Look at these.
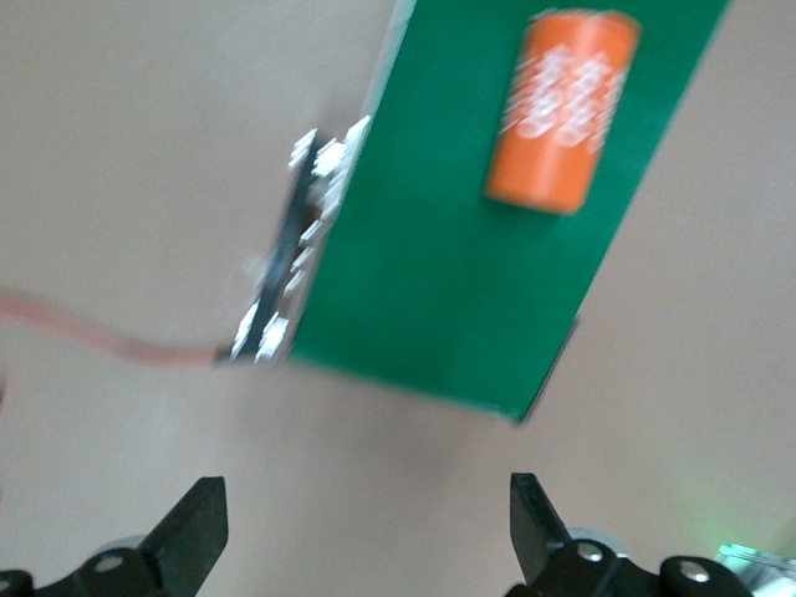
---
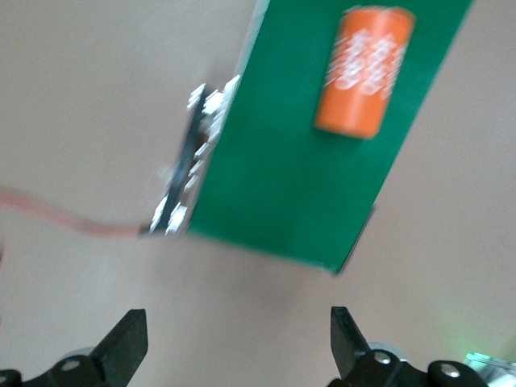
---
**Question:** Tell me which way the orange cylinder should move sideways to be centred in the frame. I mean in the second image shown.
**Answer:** left

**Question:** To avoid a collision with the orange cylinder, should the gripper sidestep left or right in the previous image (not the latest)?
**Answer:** left

